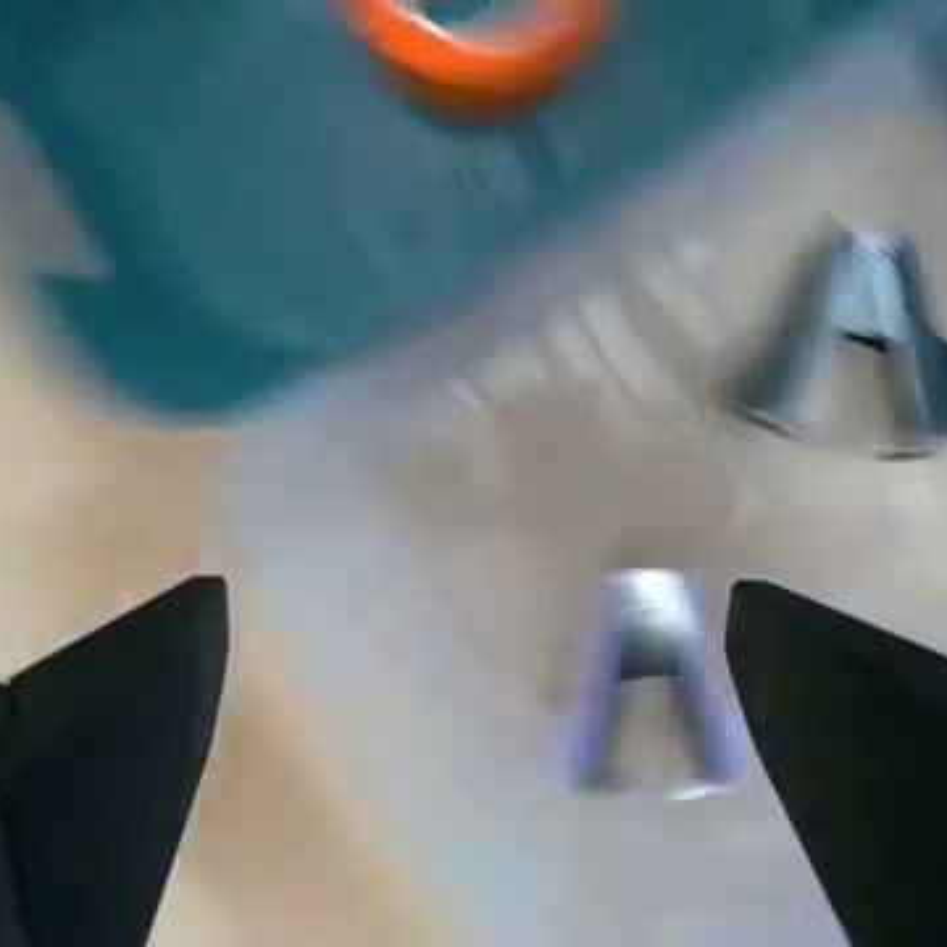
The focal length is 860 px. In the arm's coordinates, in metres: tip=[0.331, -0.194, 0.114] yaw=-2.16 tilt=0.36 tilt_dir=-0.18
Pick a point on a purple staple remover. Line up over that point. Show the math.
Purple staple remover: pixel (648, 645)
Where the gripper would land: (511, 523)
Offset right in the picture ~ 0.037 m
Offset up in the picture ~ -0.032 m
Picture right, in the arm's axes = (cos(yaw), sin(yaw)) = (cos(-2.16), sin(-2.16)) = (-0.556, -0.831)
Picture up, in the arm's axes = (-sin(yaw), cos(yaw)) = (0.831, -0.556)
Move = offset right * picture right + offset up * picture up = 0.037 * (-0.556, -0.831) + (-0.032) * (0.831, -0.556) = (-0.047, -0.013) m
Target = tip + move = (0.331, -0.194) + (-0.047, -0.013) = (0.284, -0.207) m
Distance to move = sqrt((-0.047)**2 + (-0.013)**2) = 0.049 m
Lined up to begin with (within 0.02 m)? 0.049 >= 0.02, so no
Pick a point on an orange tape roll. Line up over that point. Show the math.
Orange tape roll: pixel (482, 74)
Where the gripper would land: (511, 523)
Offset right in the picture ~ -0.007 m
Offset up in the picture ~ 0.112 m
Picture right, in the arm's axes = (cos(yaw), sin(yaw)) = (cos(-2.16), sin(-2.16)) = (-0.556, -0.831)
Picture up, in the arm's axes = (-sin(yaw), cos(yaw)) = (0.831, -0.556)
Move = offset right * picture right + offset up * picture up = -0.007 * (-0.556, -0.831) + 0.112 * (0.831, -0.556) = (0.097, -0.056) m
Target = tip + move = (0.331, -0.194) + (0.097, -0.056) = (0.428, -0.250) m
Distance to move = sqrt(0.097**2 + (-0.056)**2) = 0.112 m
Lined up to begin with (within 0.02 m)? 0.112 >= 0.02, so no
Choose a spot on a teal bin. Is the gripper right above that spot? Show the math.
Teal bin: pixel (295, 211)
Where the gripper would land: (511, 523)
Offset right in the picture ~ -0.059 m
Offset up in the picture ~ 0.085 m
Picture right, in the arm's axes = (cos(yaw), sin(yaw)) = (cos(-2.16), sin(-2.16)) = (-0.556, -0.831)
Picture up, in the arm's axes = (-sin(yaw), cos(yaw)) = (0.831, -0.556)
Move = offset right * picture right + offset up * picture up = -0.059 * (-0.556, -0.831) + 0.085 * (0.831, -0.556) = (0.103, 0.002) m
Target = tip + move = (0.331, -0.194) + (0.103, 0.002) = (0.434, -0.192) m
Distance to move = sqrt(0.103**2 + 0.002**2) = 0.103 m
Lined up (within 0.02 m)? 0.103 >= 0.02, so no
